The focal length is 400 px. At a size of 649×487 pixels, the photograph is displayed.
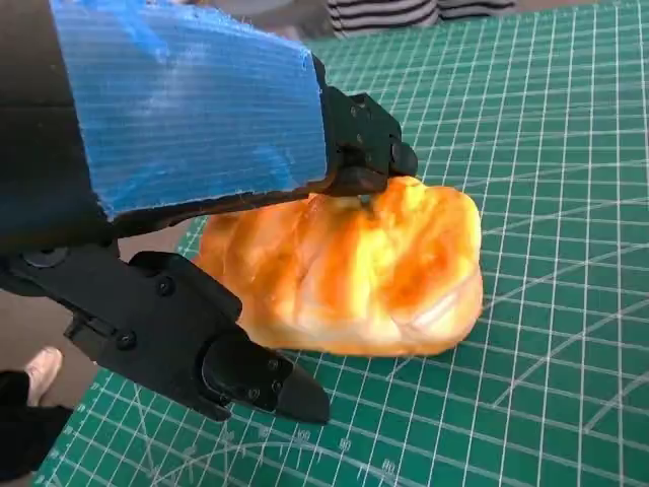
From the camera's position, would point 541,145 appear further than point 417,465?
Yes

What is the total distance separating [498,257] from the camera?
159 mm

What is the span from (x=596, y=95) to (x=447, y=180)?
0.262 feet

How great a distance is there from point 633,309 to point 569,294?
0.061 feet

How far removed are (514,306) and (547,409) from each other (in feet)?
0.118

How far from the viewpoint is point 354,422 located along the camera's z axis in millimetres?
141

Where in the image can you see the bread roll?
[355,264]

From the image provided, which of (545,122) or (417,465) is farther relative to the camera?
(545,122)

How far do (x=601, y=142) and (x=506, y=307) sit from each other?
0.295ft

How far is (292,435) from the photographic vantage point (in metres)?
0.145

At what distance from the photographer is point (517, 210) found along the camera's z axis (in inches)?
6.59

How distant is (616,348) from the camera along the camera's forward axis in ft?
0.415

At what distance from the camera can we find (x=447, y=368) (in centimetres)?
14.1

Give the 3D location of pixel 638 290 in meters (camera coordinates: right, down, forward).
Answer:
(0.107, 0.015, 0.134)

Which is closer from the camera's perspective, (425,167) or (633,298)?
(633,298)

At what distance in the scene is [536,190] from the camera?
0.170 m

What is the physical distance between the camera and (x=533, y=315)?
141mm

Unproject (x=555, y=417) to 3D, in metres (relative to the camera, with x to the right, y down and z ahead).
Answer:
(0.072, 0.053, 0.122)
